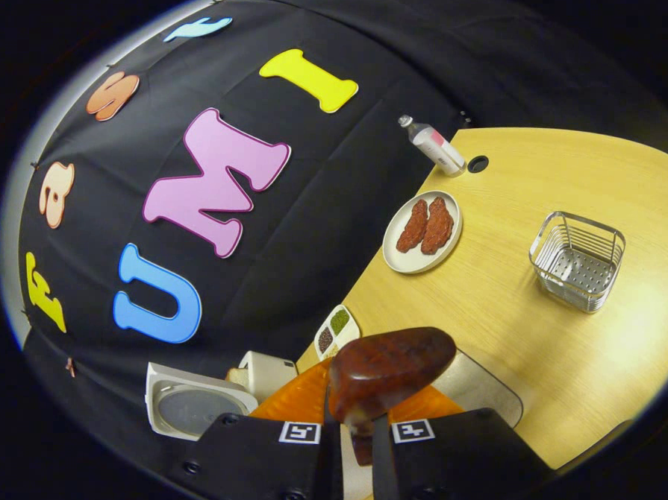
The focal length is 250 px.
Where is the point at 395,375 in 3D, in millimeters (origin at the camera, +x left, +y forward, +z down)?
(-17, 60, 42)

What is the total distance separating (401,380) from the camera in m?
0.060

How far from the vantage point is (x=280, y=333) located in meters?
0.697

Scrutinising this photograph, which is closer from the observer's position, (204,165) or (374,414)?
(374,414)

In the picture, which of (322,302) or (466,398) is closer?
(466,398)

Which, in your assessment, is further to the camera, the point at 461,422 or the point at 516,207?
the point at 516,207

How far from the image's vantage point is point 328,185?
0.626m

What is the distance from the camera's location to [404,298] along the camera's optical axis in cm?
45.8

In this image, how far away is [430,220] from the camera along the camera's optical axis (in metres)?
0.475

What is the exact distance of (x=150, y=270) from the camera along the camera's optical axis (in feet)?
1.694

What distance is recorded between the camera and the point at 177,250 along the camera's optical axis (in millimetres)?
545

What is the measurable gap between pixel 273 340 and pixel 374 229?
50.1cm

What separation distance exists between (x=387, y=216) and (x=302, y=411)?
2.209ft

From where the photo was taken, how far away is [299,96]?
0.536 metres

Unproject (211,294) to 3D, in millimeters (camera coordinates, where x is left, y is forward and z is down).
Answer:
(347, 601, 140)

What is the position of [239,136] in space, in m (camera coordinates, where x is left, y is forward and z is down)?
(0.250, 0.523, -0.333)

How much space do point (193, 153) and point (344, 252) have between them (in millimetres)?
533

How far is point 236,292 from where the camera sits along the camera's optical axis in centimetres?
62.8

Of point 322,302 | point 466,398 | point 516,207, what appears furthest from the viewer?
point 322,302

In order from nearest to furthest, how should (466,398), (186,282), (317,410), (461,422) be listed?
(461,422) < (317,410) < (466,398) < (186,282)

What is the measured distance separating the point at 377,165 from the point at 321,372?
0.655 metres

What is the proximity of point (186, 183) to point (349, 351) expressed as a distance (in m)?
0.631

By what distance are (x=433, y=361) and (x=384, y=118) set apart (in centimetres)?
75.7
